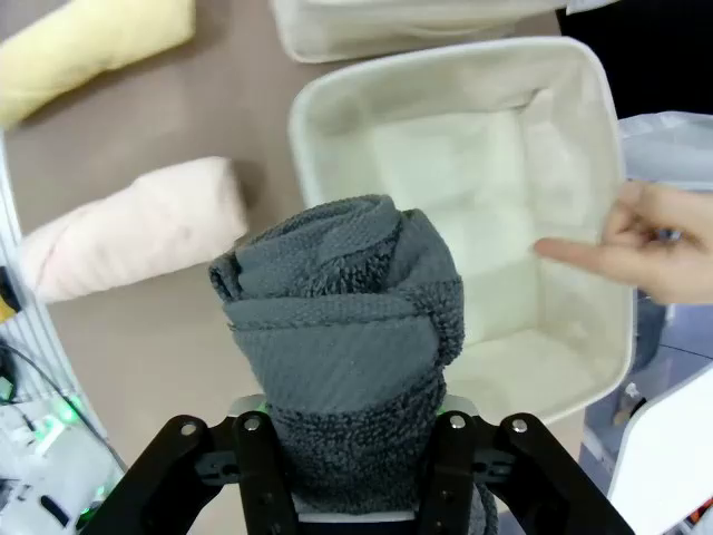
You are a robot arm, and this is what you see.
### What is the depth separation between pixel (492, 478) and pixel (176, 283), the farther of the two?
Depth difference is 25.7 cm.

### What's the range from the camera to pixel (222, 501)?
The camera is 43.2 cm from pixel (222, 501).

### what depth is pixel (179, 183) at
27.2 cm, roughly.

